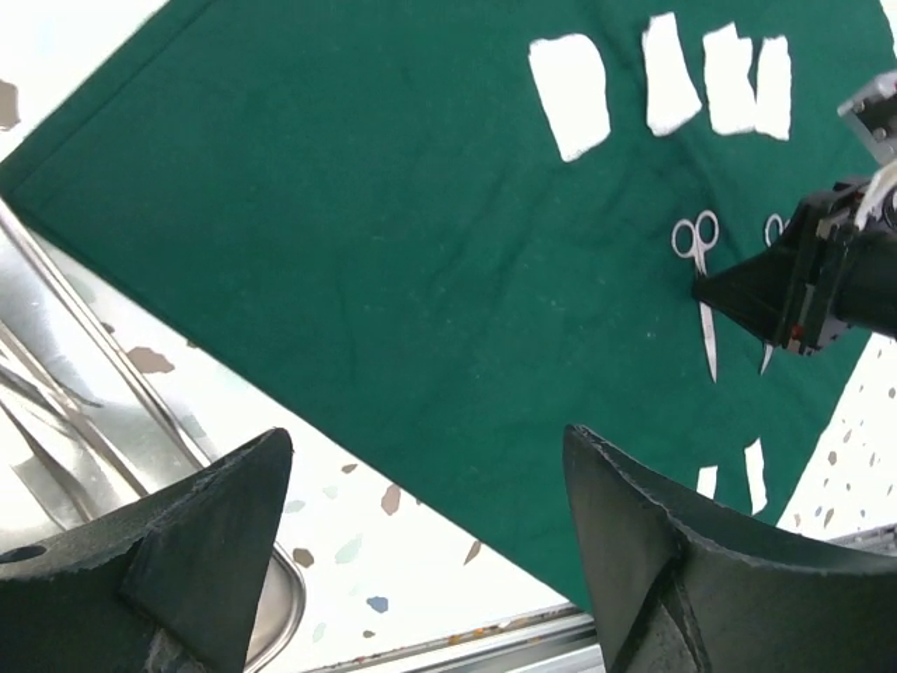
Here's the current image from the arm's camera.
Question: What's the distance from my viewpoint to the small scissors at 695,251?
Answer: Close to 40.9 cm.

Question: whats the distance to the small white strip at 565,63 from the gripper fingers
Answer: Distance is 27.4 cm.

Question: Operator question: is the small scissors at 695,251 on the right of the gripper?
Answer: Yes

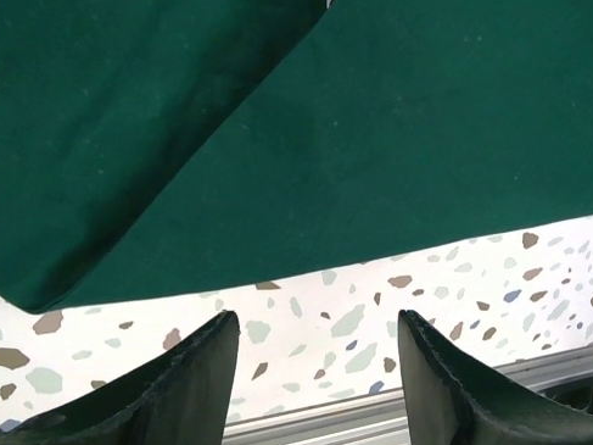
Question: What's the distance from my viewpoint to the green cloth at 485,87?
Answer: Close to 27.7 cm.

Question: Operator question: is the green cloth at 485,87 on the right of the gripper?
Answer: Yes

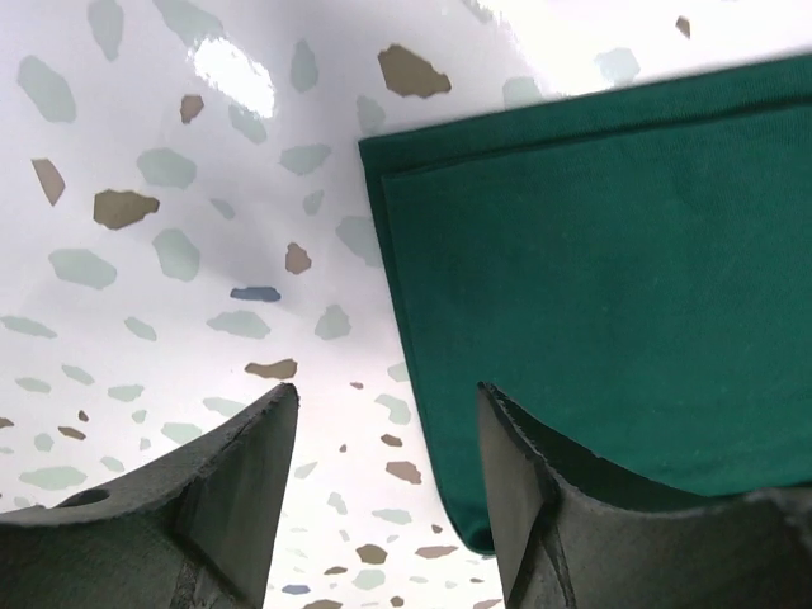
Question: What's the distance from my viewpoint to the green cloth at 599,254?
Answer: Close to 16.0 cm.

Question: Operator question: is the green cloth at 599,254 on the right of the gripper?
Answer: Yes

